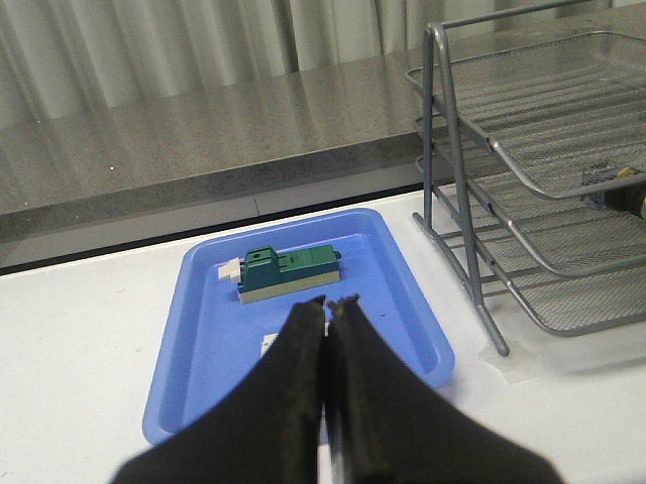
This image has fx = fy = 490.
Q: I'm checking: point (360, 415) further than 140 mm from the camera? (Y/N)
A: N
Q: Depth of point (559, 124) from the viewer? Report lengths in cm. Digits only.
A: 47.4
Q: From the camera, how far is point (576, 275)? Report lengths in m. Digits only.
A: 0.357
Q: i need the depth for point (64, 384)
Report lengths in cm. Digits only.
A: 50.6
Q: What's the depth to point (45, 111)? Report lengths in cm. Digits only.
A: 119.7
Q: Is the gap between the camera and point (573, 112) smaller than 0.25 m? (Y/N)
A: N
